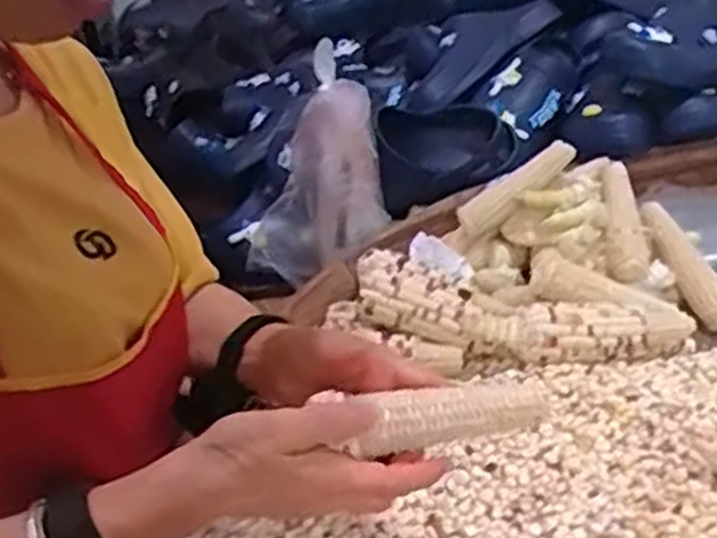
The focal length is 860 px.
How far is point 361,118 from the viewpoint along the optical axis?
0.861 meters

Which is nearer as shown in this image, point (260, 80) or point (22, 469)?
point (22, 469)

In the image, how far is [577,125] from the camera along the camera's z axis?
1.071 meters

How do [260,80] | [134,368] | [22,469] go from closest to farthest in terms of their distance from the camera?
[134,368] < [22,469] < [260,80]

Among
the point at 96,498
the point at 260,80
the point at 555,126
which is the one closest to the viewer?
the point at 96,498

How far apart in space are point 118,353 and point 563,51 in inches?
38.29

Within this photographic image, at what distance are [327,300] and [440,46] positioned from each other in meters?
0.504

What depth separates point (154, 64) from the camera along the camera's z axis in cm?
165.0

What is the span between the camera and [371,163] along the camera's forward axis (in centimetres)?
89.7

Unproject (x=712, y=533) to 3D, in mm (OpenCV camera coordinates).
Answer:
(234, 174, 558)

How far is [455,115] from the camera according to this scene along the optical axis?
3.480 ft

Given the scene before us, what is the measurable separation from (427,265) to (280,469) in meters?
0.417

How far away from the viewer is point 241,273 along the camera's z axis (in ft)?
3.404

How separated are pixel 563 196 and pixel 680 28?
1.050 feet

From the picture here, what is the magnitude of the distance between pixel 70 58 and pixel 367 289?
32.0 cm

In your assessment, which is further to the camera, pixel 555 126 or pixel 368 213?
pixel 555 126

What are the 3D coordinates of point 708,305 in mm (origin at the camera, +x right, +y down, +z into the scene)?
(343, 36, 829)

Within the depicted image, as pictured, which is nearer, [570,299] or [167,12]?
[570,299]

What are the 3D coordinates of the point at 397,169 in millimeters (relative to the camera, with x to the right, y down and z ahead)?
(47, -119, 1018)

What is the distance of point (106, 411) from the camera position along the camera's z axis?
1.850ft

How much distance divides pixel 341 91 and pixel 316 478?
0.489 m

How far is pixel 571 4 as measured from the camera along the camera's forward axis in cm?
126.4

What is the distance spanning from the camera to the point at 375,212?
0.945 m
